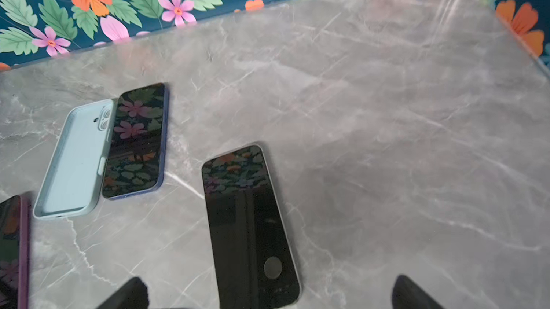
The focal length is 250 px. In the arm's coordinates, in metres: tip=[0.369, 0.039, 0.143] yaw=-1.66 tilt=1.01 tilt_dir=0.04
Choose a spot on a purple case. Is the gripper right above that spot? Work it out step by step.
Purple case: pixel (22, 269)
Going straight down, the gripper lands at: (295, 295)
Gap right in the picture ≈ -0.283 m
Gap up in the picture ≈ 0.026 m
Picture right, in the arm's axes = (cos(yaw), sin(yaw)) = (cos(-1.66), sin(-1.66)) = (-0.089, -0.996)
Picture up, in the arm's axes = (-sin(yaw), cos(yaw)) = (0.996, -0.089)
Move = gap right × picture right + gap up × picture up = -0.283 × (-0.089, -0.996) + 0.026 × (0.996, -0.089) = (0.051, 0.280) m
Target = tip + move = (0.369, 0.039) + (0.051, 0.280) = (0.420, 0.319) m
Distance to move = √(0.051² + 0.280²) = 0.285 m
Lined up (within 0.02 m)? 0.285 ≥ 0.02, so no
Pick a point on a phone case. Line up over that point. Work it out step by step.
Phone case: pixel (69, 192)
Going straight down, the gripper lands at: (295, 295)
Gap right in the picture ≈ -0.267 m
Gap up in the picture ≈ 0.105 m
Picture right, in the arm's axes = (cos(yaw), sin(yaw)) = (cos(-1.66), sin(-1.66)) = (-0.089, -0.996)
Picture up, in the arm's axes = (-sin(yaw), cos(yaw)) = (0.996, -0.089)
Move = gap right × picture right + gap up × picture up = -0.267 × (-0.089, -0.996) + 0.105 × (0.996, -0.089) = (0.128, 0.257) m
Target = tip + move = (0.369, 0.039) + (0.128, 0.257) = (0.497, 0.296) m
Distance to move = √(0.128² + 0.257²) = 0.287 m
Lined up to begin with (within 0.02 m)? 0.287 ≥ 0.02, so no
